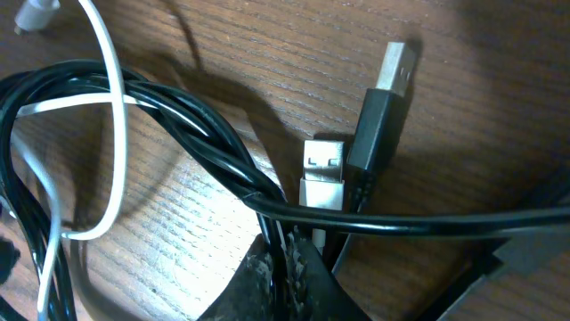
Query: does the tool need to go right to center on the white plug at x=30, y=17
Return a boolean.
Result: False
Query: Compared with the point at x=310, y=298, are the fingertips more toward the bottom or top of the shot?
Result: Top
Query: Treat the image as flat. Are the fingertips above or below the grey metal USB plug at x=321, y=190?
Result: Below
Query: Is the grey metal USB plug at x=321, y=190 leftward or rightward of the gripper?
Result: right
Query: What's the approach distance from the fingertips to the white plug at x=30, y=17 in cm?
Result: 5.8
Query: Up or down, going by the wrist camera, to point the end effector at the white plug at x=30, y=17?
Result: up
